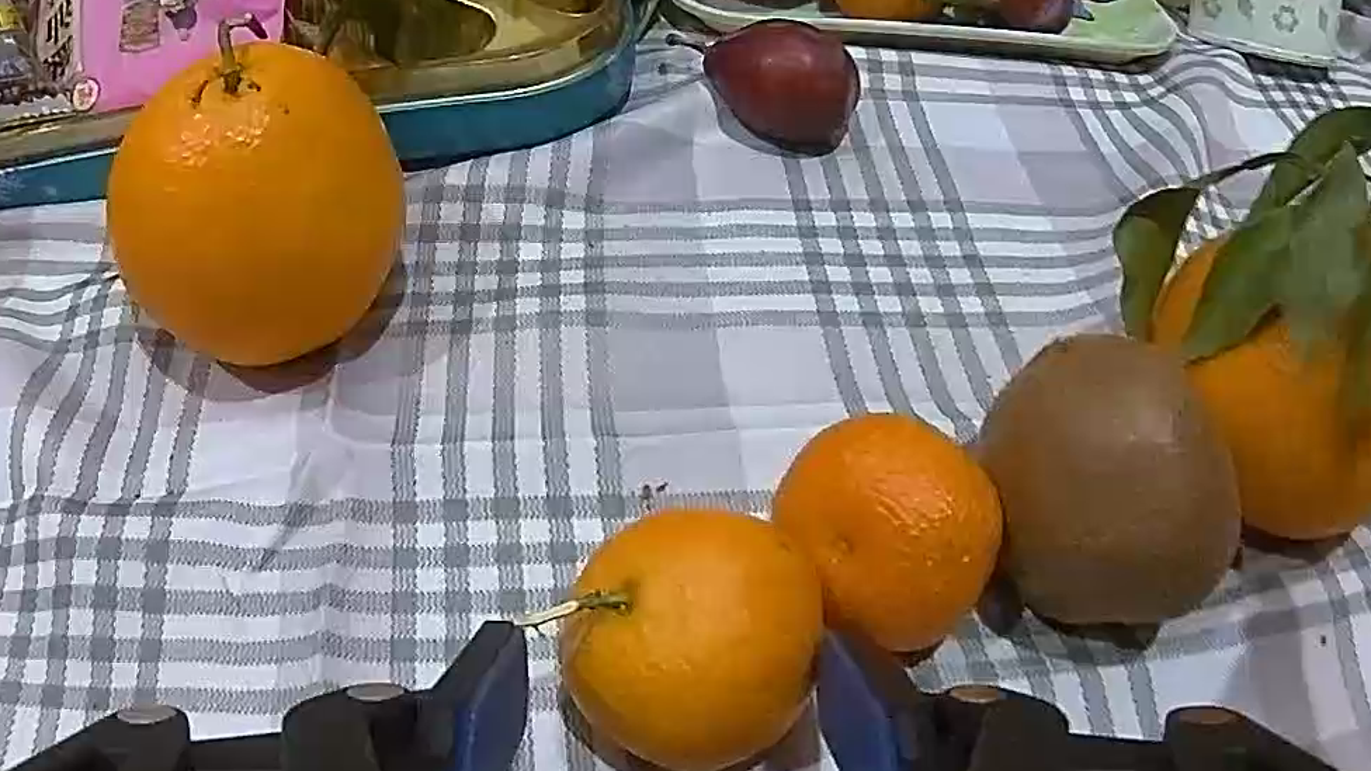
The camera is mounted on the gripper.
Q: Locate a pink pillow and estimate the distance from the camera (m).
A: I'd need a view that shows the pink pillow, and this one doesn't.
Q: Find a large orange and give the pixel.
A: (253, 202)
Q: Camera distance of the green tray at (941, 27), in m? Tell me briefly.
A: The depth of the green tray at (941, 27) is 0.314 metres.
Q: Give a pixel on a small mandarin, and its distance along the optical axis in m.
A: (690, 636), 0.152 metres
